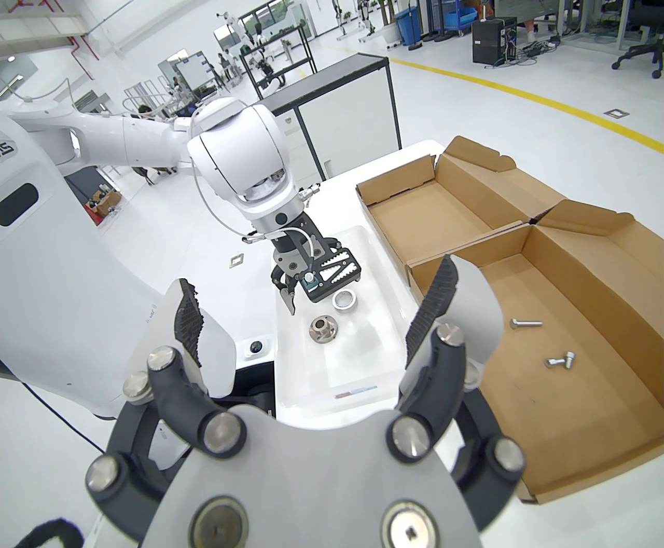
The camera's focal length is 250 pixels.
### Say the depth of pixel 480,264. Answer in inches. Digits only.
17.4

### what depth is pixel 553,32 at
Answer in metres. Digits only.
2.756

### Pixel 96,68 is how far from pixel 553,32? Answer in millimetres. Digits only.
8124

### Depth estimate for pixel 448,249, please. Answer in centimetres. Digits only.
41.7

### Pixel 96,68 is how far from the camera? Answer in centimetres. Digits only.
485.5

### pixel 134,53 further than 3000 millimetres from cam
Yes.

